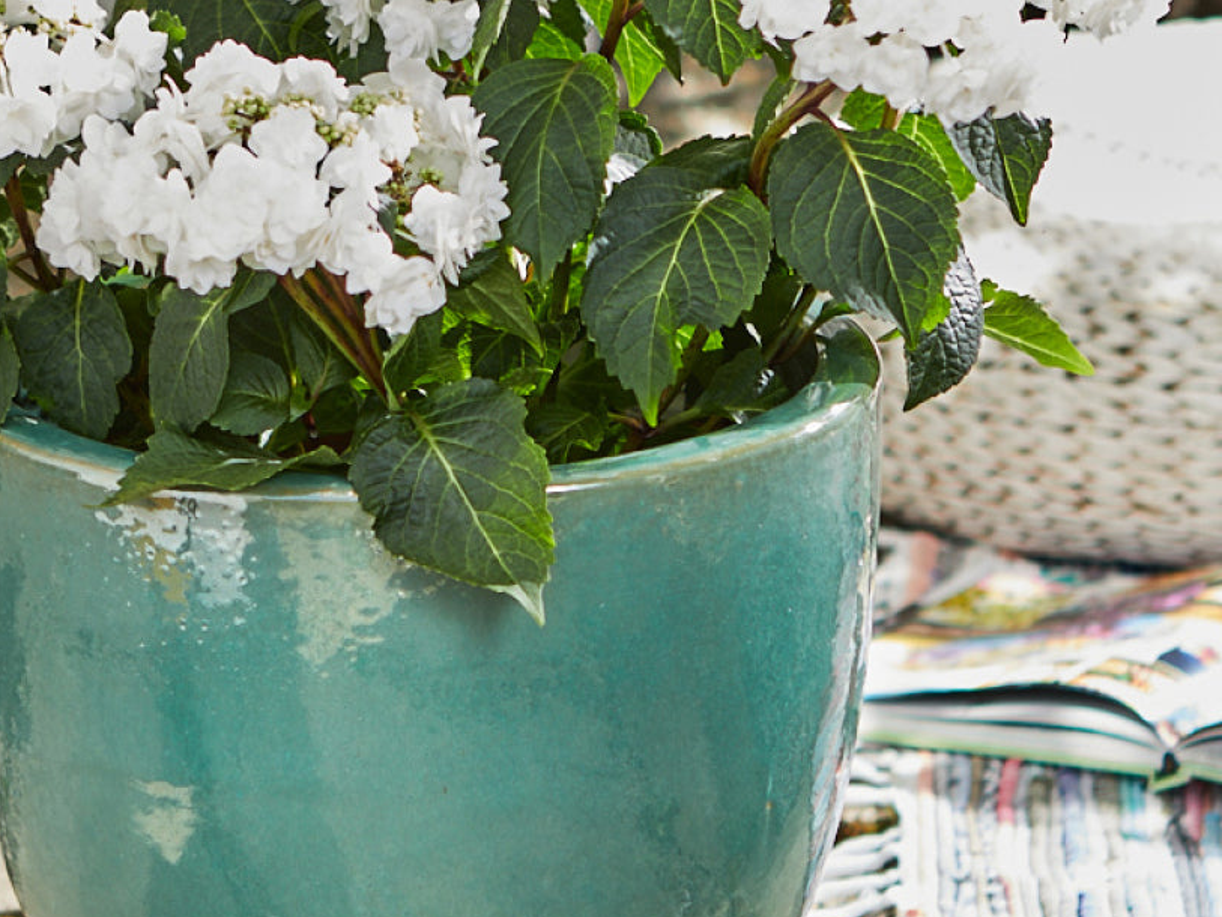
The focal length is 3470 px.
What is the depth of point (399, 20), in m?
1.41
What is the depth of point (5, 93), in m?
1.38
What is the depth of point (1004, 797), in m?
2.14
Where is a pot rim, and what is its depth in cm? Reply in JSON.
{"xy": [663, 459], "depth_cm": 142.8}
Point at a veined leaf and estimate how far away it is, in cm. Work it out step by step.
Pixel: (669, 269)
Endpoints: (618, 378), (708, 184)
Size in pixels = sqrt((708 - 618)**2 + (378 - 184)**2) = 214 px
True size ~ 8.7 cm
Distance from the camera = focal length * true size / size in pixels = 3470 * 8.7 / 214 = 141.1 cm
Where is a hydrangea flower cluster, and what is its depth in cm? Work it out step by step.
Pixel: (287, 182)
Endpoints: (51, 187), (501, 182)
Size in pixels = sqrt((501 - 51)**2 + (187 - 182)**2) = 450 px
True size ~ 17.7 cm
Distance from the camera = focal length * true size / size in pixels = 3470 * 17.7 / 450 = 136.5 cm
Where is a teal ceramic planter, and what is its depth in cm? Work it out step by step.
Pixel: (420, 783)
Endpoints: (3, 829), (851, 729)
Size in pixels = sqrt((851 - 3)**2 + (829 - 729)**2) = 854 px
True size ~ 36.3 cm
Distance from the camera = focal length * true size / size in pixels = 3470 * 36.3 / 854 = 147.5 cm
